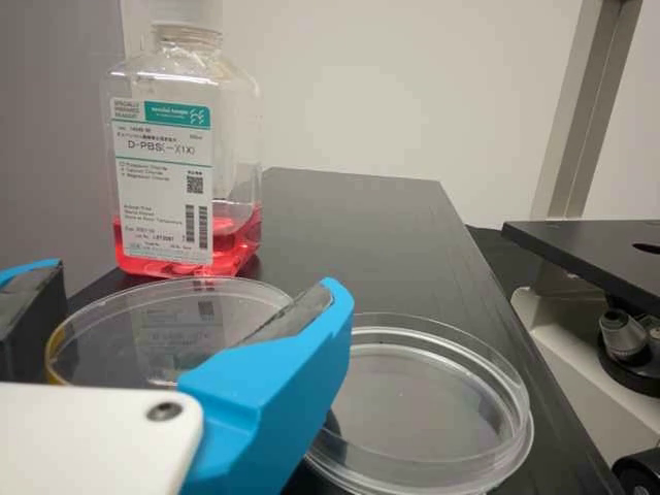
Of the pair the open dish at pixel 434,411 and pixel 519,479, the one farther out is the open dish at pixel 434,411.
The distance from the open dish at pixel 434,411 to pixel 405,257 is 6.8 inches.
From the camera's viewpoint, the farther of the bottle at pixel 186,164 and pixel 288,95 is pixel 288,95.
